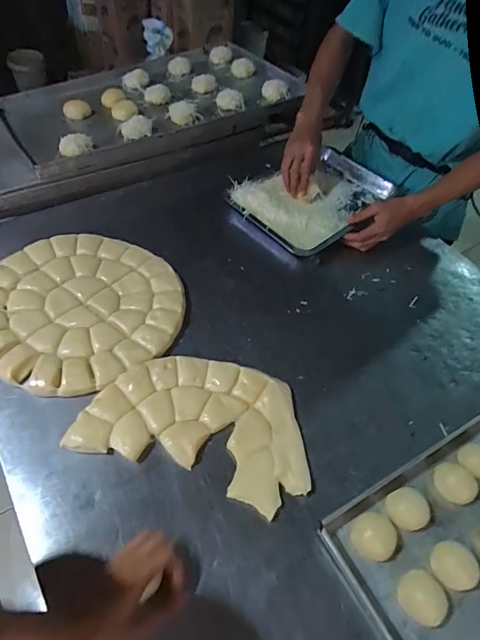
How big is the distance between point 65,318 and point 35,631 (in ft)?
1.34

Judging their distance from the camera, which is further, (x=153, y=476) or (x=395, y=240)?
(x=395, y=240)

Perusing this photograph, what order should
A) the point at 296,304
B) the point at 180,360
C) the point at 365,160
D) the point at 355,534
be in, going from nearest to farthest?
the point at 355,534 → the point at 180,360 → the point at 296,304 → the point at 365,160

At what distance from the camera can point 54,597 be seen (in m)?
0.42

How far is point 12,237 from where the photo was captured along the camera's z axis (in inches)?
32.01

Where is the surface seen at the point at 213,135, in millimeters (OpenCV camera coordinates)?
(-62, -431, 958)

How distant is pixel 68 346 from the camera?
2.043 ft

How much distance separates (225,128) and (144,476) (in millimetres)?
794

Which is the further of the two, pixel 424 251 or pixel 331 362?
pixel 424 251

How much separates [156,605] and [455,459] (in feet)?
1.38

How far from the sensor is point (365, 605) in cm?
46.1

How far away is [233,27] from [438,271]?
1870 mm

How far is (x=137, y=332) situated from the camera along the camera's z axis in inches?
25.45

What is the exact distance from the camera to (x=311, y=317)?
2.370 ft

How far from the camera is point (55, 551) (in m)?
0.48

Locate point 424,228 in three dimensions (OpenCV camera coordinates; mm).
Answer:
(417, -208, 929)

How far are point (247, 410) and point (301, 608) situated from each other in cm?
24.3

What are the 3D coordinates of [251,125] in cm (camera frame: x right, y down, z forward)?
(2.9, -47.7, 100.5)

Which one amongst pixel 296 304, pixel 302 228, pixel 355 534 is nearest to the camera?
pixel 355 534

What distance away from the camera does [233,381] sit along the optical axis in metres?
0.61

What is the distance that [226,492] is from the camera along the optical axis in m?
0.53

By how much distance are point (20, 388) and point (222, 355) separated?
299 mm

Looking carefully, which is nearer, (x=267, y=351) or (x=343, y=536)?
(x=343, y=536)
